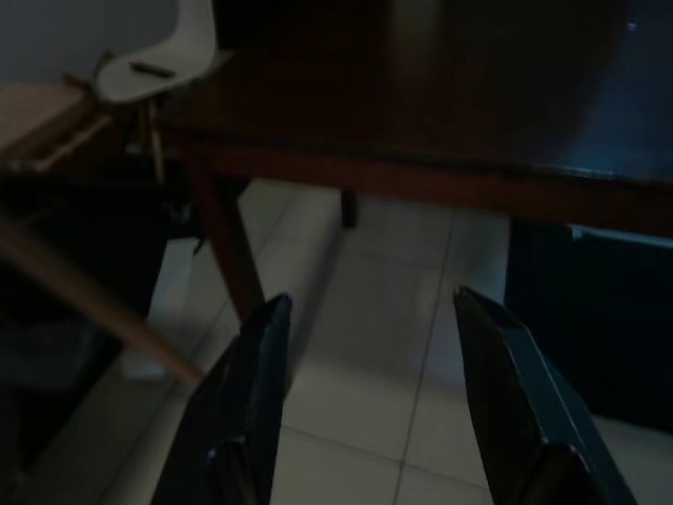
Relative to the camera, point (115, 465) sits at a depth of 31.5 in.
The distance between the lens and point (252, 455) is 2.7 in.
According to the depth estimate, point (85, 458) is 32.0 in from the camera.
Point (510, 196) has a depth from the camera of 14.8 in.
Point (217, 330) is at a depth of 38.7 in.
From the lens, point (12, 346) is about 32.9 in away.
